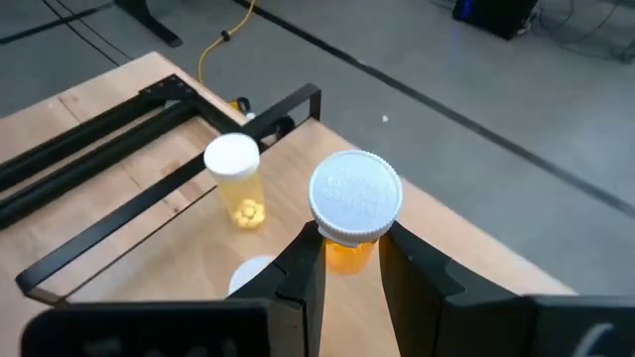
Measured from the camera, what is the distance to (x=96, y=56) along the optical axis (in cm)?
192.1

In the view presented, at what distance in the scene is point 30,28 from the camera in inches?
80.36

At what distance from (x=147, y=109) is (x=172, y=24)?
211.7 centimetres

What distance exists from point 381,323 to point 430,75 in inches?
78.72

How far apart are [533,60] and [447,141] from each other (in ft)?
3.383

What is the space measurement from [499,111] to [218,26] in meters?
1.860

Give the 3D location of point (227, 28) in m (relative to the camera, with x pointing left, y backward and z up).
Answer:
(0.653, -2.169, 1.017)

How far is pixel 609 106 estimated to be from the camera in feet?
5.986

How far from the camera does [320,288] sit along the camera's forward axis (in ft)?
0.273

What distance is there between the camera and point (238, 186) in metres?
0.164

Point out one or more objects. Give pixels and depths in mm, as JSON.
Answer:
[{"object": "orange medicine bottle", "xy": [353, 202], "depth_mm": 84}, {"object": "yellow bottle", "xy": [238, 183], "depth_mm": 161}]

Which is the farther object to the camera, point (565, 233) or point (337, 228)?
point (565, 233)

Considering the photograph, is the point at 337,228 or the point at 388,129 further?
the point at 388,129

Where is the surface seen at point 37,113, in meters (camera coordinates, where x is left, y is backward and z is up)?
(0.409, -0.454, 0.092)

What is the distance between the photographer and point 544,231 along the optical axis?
1337 millimetres

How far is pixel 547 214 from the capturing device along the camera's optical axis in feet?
4.551

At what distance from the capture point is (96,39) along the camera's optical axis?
2031 millimetres

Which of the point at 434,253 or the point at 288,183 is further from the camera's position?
the point at 288,183
